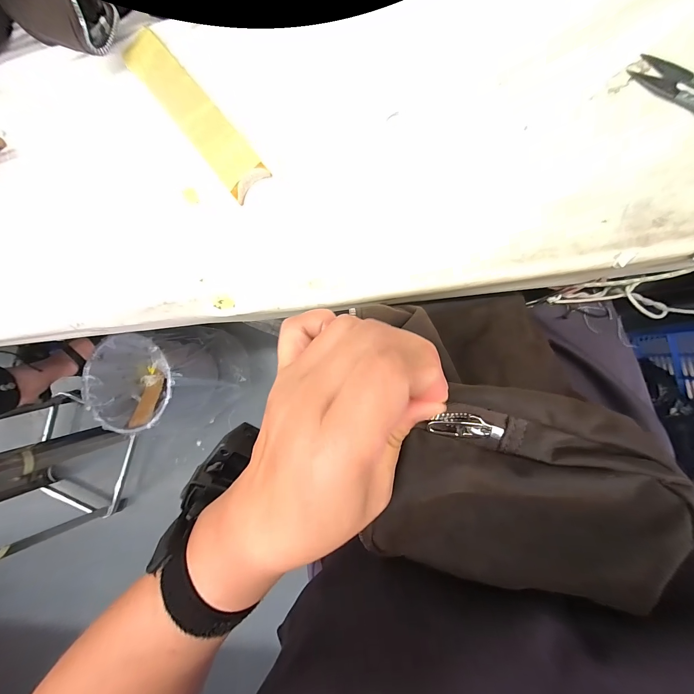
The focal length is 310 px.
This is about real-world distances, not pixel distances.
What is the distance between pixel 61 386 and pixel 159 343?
24.96 inches

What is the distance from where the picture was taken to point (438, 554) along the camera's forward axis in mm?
165

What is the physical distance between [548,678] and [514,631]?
0.015 metres

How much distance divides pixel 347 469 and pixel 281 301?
17.7cm

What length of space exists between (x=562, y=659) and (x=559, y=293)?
286 mm

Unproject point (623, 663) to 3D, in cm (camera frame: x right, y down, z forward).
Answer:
(10.3, 11.8, 11.5)

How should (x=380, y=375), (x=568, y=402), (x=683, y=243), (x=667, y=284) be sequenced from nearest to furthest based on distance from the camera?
1. (x=380, y=375)
2. (x=568, y=402)
3. (x=683, y=243)
4. (x=667, y=284)

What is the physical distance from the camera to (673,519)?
0.404 feet

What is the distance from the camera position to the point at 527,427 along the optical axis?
14.3cm

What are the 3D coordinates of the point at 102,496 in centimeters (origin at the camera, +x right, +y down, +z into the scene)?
(-96.5, 58.9, 121.5)

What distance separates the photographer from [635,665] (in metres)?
0.114

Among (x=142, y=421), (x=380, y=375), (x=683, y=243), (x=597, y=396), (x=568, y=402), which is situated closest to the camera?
(x=380, y=375)

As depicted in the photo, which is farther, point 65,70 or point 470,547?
point 65,70

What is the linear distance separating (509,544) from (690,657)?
0.207 feet

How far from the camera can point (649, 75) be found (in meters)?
0.216

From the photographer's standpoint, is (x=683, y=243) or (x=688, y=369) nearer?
(x=683, y=243)

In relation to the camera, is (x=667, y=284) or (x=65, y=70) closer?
(x=65, y=70)

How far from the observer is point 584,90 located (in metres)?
0.221

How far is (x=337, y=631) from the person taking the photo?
15.3 cm

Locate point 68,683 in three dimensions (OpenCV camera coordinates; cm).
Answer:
(-15.3, 18.5, 16.8)

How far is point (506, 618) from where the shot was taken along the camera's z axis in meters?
0.134

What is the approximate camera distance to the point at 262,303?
25.8 cm

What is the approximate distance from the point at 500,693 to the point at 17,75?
0.589m
